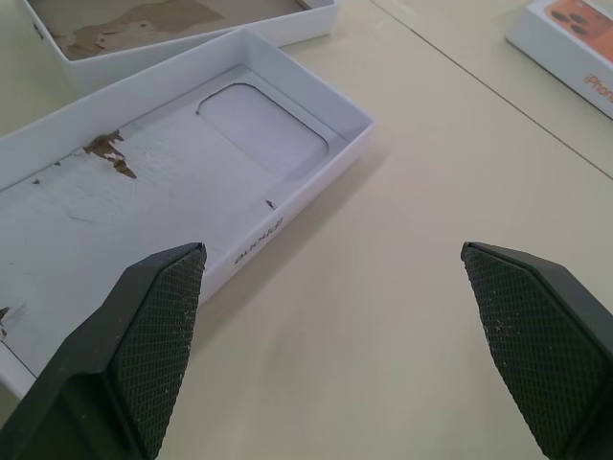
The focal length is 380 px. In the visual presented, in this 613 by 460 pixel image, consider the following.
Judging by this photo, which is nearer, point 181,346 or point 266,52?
point 181,346

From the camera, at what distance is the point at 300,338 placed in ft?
0.530

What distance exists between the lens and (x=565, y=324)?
0.063m

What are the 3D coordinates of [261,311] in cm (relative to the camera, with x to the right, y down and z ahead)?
(-1.8, 3.6, 16.4)

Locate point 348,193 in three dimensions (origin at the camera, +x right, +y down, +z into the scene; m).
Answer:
(0.026, -0.020, 0.211)

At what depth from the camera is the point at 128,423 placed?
0.198 ft

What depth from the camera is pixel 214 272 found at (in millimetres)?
154

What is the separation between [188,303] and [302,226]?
0.111 metres

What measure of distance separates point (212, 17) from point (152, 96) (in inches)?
4.09

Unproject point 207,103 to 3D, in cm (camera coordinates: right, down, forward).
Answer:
(-5.6, -7.4, 22.4)

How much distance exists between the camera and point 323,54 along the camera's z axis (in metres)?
0.276

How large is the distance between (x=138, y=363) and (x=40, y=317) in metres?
0.112

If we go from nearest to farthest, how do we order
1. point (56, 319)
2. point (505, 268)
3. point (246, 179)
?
point (505, 268), point (56, 319), point (246, 179)

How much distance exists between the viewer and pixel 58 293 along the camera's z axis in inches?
5.97

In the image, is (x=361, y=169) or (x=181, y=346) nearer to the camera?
(x=181, y=346)

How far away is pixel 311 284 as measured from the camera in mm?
177

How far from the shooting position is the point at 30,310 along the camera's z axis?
0.146m

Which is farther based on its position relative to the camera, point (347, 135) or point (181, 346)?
point (347, 135)

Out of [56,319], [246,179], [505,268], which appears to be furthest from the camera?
[246,179]

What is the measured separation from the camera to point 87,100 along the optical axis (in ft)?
0.571

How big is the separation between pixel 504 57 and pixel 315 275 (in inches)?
11.28

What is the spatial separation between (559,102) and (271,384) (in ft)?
1.064
